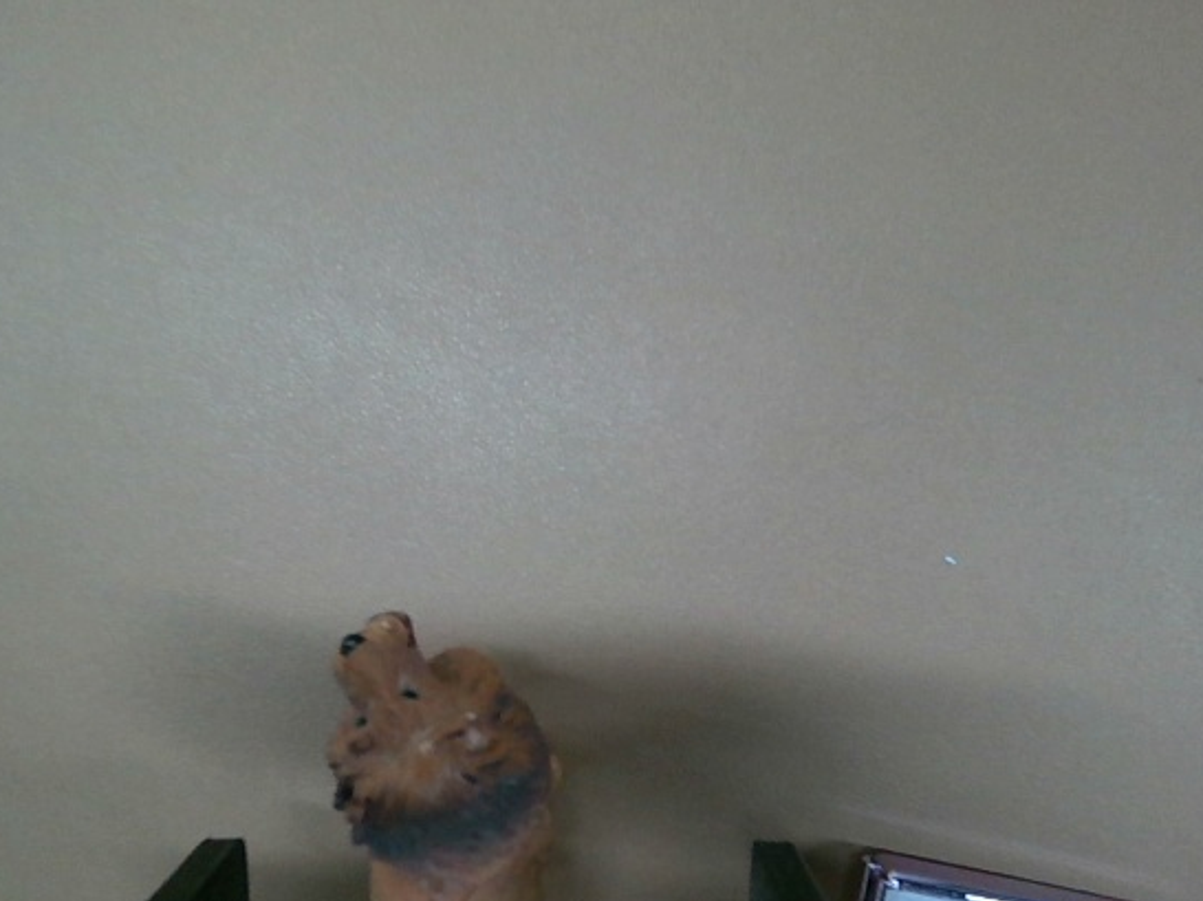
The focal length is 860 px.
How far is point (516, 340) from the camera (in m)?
0.19
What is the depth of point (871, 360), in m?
0.19
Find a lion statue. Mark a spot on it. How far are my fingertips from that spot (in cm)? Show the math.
Where the fingertips would meet: at (502, 861), depth ~ 16.4 cm
Lion statue: at (443, 847), depth ~ 13.8 cm
Forward = object depth - fingertip depth = 13.8 - 16.4 = -2.6 cm
Right of the fingertips ~ -0.8 cm
Down from the fingertips ~ -1.2 cm
Distance = sqrt(forward**2 + right**2 + down**2) = sqrt((-2.6)**2 + (-0.8)**2 + (-1.2)**2) = 3.0 cm
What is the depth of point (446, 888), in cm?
14.1
